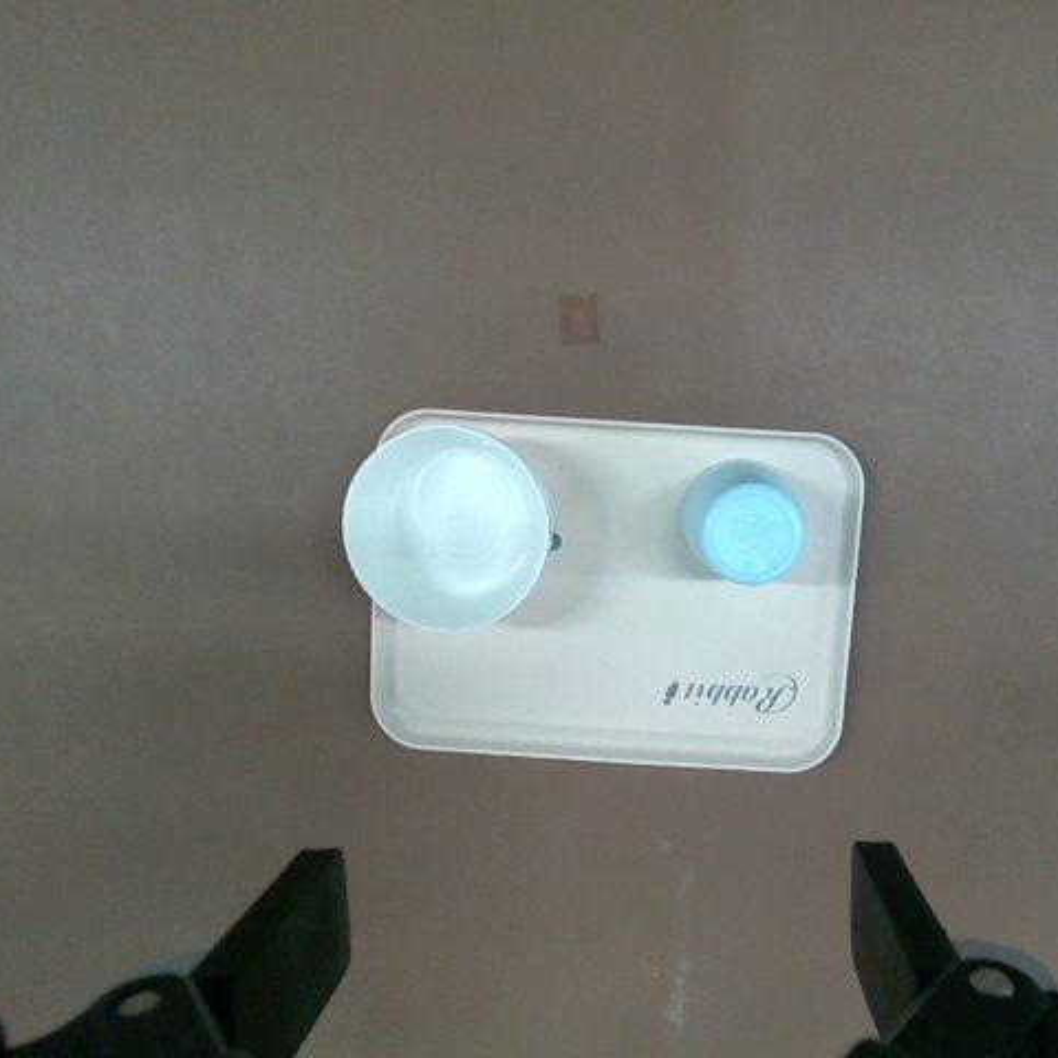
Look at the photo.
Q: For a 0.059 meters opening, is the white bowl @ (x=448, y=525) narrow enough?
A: no
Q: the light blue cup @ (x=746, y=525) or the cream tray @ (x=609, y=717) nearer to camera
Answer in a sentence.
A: Comparing how far the light blue cup @ (x=746, y=525) and the cream tray @ (x=609, y=717) are from the camera, the nearer is the light blue cup.
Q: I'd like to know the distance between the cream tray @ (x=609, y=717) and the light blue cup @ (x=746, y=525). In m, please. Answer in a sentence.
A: The straight-line distance between the cream tray @ (x=609, y=717) and the light blue cup @ (x=746, y=525) is 0.186 meters.
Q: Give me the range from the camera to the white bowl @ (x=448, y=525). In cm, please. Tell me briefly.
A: The white bowl @ (x=448, y=525) sits 53.2 centimeters from the camera.
